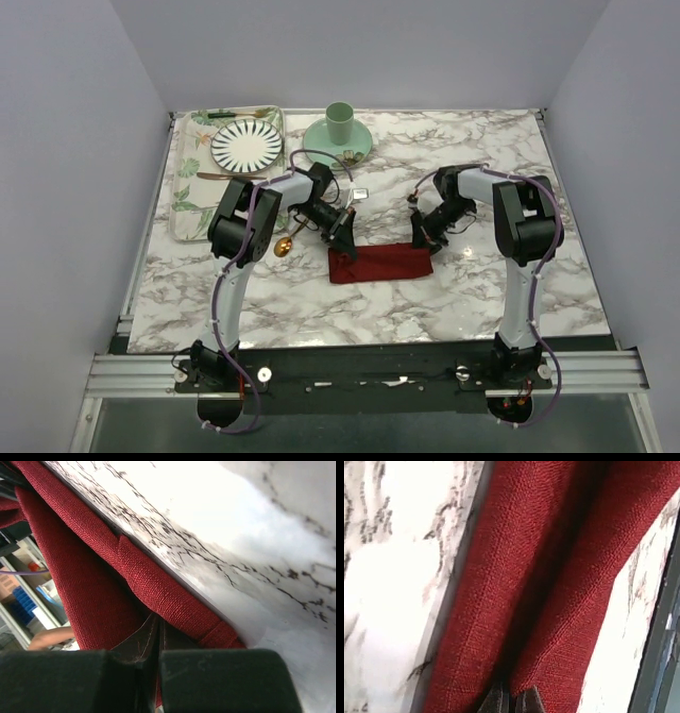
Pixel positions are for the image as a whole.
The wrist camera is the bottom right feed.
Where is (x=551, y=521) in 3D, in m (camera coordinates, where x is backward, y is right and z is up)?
(-0.149, 0.014, 0.023)

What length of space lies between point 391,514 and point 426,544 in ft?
0.046

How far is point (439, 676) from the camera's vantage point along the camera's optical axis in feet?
0.393

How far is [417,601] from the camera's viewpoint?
117mm

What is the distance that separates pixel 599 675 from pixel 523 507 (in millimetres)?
154

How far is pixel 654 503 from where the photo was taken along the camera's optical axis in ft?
0.474

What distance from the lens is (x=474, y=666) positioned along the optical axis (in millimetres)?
122

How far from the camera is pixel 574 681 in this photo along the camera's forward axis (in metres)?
0.180

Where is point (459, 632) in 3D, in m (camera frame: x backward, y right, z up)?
(-0.121, -0.015, -0.014)

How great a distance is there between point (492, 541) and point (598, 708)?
0.174 metres

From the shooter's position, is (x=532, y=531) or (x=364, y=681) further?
(x=532, y=531)

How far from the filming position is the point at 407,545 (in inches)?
4.39

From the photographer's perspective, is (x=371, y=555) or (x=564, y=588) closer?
(x=371, y=555)

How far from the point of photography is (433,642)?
0.407 ft

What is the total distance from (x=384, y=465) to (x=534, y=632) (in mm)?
71

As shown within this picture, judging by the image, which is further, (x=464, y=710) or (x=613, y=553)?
(x=613, y=553)

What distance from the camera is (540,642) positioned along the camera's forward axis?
0.461 feet
